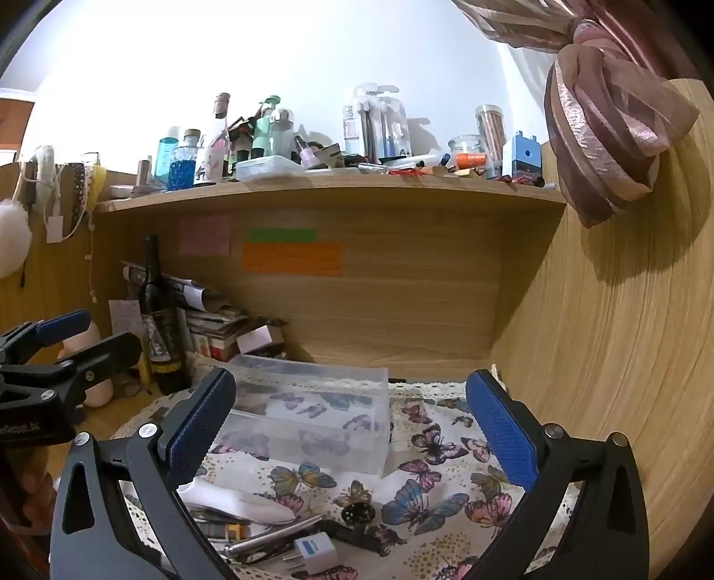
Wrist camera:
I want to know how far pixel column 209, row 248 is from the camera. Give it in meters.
It's 0.551m away.
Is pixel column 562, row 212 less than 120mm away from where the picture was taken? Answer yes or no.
No.
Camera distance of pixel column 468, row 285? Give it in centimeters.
The camera is 50.4cm from pixel column 468, row 285.
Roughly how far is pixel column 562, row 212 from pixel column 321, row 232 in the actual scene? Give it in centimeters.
Roughly 41.5cm in a straight line.
